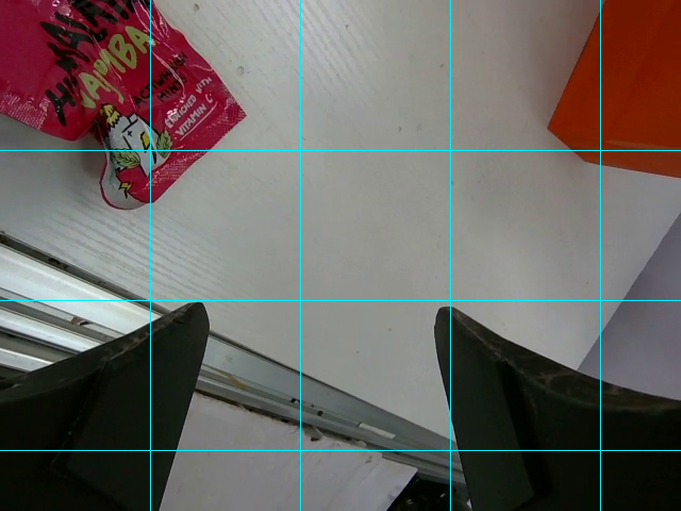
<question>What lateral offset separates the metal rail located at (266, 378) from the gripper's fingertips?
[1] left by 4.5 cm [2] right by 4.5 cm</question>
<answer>1</answer>
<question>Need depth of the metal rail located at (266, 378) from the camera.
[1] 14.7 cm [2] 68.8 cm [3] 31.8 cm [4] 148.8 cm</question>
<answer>3</answer>
